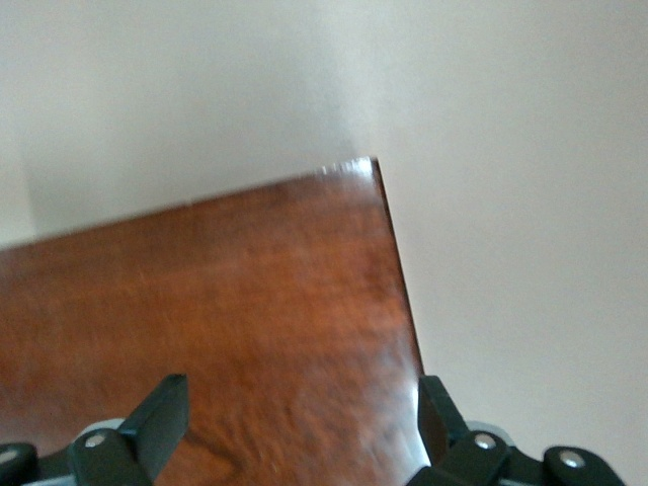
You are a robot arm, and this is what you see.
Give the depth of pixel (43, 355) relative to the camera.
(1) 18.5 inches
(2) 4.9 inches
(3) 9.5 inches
(3)
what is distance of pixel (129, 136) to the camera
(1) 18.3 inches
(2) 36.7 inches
(1)
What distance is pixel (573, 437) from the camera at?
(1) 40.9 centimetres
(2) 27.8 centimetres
(1)
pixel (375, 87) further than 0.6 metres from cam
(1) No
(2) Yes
(1)
